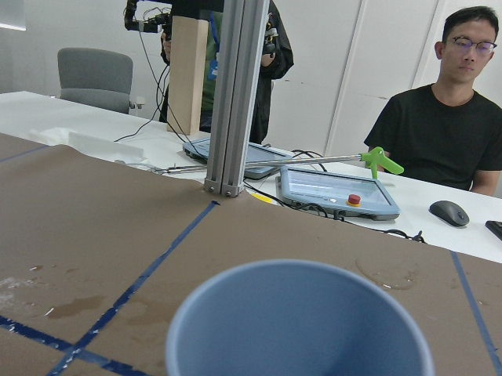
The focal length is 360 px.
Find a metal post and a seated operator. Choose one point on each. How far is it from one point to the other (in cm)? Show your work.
Metal post: pixel (235, 93), depth: about 58.2 cm
Seated operator: pixel (451, 110), depth: about 137.5 cm
Difference across the image: about 79.6 cm
Depth difference = 137.5 - 58.2 = 79.3 cm
Straight-line distance = sqrt(difference across the image^2 + depth difference^2) = sqrt(79.6^2 + 79.3^2) = 112.4 cm
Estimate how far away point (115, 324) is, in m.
0.35
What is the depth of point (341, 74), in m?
2.35
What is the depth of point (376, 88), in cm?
232.6
